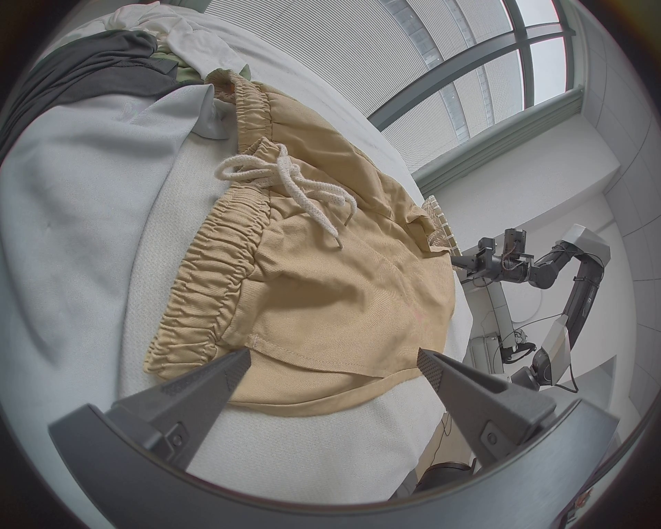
closer to camera: the spot at <229, 357> or the spot at <351, 362>?
spot at <229, 357>

Is the spot at <329, 409> farther from the camera than the spot at <350, 159>, or is it the other way around?
spot at <350, 159>

Work out how far the spot at <203, 251> is from the camera's viewpoint. Measure in centimeters. Round it.
7

Depth of the spot at <383, 132> minus depth of the spot at <207, 238> (centimeters)? Round it.
110

